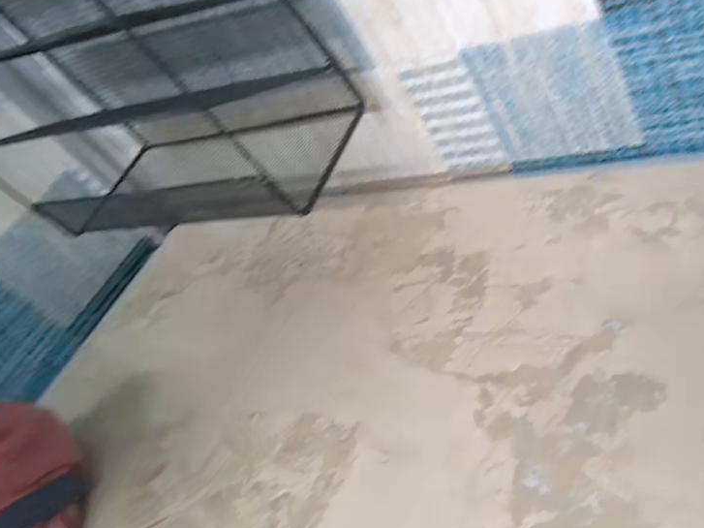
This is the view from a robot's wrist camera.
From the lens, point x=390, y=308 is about 54 cm away.
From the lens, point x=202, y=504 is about 53 cm away.
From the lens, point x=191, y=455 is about 57 cm away.
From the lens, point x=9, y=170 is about 85 cm away.
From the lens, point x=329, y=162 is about 56 cm away.
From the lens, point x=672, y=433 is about 33 cm away.
